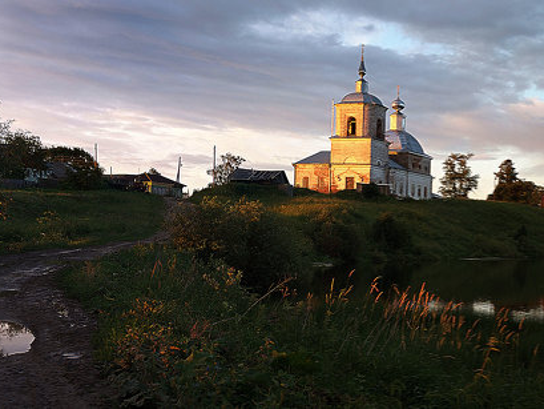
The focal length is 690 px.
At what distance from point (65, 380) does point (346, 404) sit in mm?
3754

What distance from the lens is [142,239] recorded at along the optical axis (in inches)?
1766

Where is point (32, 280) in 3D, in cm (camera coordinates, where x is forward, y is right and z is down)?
(2245, -646, 217)

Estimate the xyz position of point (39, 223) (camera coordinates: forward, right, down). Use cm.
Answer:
(5048, -1415, 120)

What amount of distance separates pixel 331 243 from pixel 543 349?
39329mm

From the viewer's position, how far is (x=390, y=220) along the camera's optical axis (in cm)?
6488

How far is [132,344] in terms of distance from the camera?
9.83 meters

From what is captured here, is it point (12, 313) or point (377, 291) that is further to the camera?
point (377, 291)

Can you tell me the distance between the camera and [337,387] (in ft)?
28.1

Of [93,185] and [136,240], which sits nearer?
[136,240]

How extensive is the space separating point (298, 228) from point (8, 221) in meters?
18.9

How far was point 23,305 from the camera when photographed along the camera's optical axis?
1712 cm

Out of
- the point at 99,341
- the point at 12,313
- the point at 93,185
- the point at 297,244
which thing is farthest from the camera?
the point at 93,185

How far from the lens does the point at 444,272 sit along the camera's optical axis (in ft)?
158

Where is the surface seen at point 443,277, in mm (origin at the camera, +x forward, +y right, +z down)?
(43371, 10959, 4708)

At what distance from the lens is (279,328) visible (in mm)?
12669

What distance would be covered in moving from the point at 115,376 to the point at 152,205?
6261 cm

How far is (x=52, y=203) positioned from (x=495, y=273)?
3622cm

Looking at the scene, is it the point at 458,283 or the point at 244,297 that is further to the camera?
the point at 458,283

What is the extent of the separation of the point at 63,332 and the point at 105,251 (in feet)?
69.3

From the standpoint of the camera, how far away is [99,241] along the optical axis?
4281 cm

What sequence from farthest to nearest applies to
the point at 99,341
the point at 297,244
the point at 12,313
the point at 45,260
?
the point at 297,244
the point at 45,260
the point at 12,313
the point at 99,341

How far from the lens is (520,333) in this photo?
17637 millimetres
